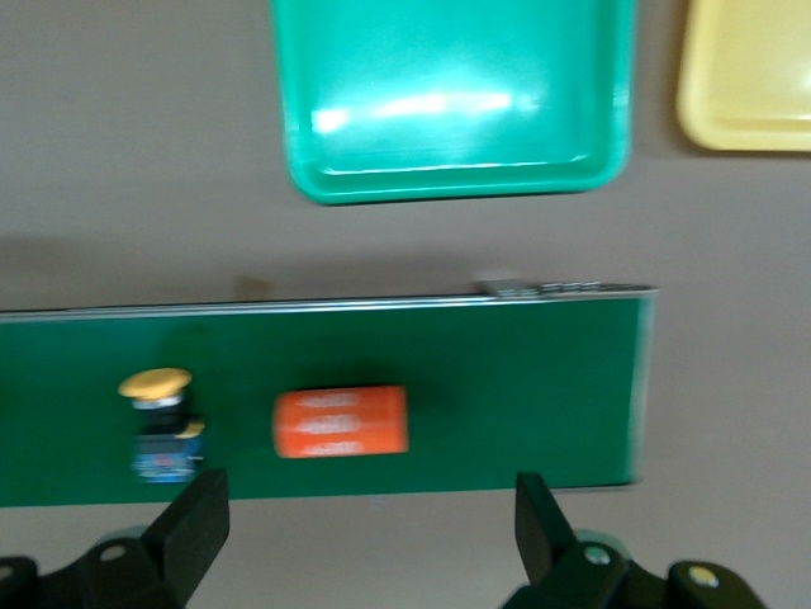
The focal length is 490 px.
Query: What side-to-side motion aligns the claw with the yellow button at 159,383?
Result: Left by 162 mm.
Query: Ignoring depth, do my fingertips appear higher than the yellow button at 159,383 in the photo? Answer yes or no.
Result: No.
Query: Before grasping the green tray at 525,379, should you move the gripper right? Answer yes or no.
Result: Yes.
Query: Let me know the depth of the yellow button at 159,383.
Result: Approximately 341 mm.
